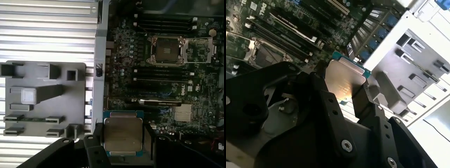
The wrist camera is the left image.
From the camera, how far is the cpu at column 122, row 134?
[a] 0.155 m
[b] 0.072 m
[a] 0.155 m
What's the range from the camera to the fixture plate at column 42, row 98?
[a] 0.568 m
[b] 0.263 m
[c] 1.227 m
[b] 0.263 m
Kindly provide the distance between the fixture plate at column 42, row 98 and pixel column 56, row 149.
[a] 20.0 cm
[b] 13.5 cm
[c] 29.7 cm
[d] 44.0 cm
[a] 20.0 cm
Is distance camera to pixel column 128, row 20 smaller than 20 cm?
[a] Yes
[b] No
[b] No
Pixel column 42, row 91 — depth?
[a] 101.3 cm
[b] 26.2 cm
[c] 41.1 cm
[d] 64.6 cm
[b] 26.2 cm
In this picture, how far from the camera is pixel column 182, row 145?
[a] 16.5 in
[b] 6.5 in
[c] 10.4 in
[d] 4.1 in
[d] 4.1 in
